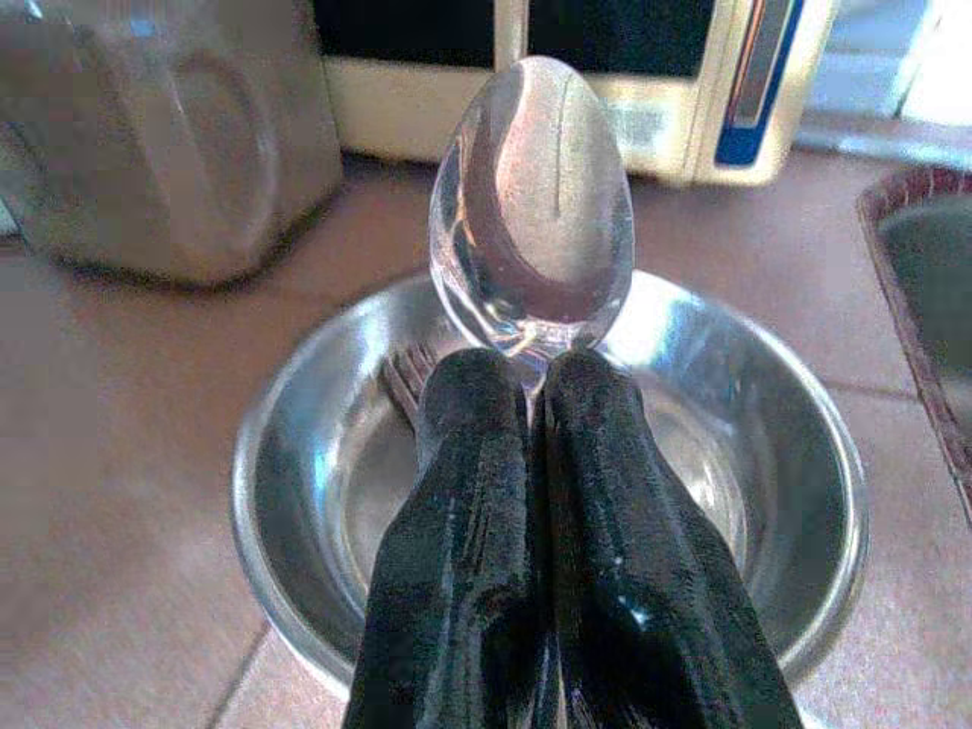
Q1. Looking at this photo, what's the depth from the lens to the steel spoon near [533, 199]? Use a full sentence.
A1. From where the picture was taken, the steel spoon near [533, 199] is about 0.125m away.

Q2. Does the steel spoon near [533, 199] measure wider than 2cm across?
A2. Yep.

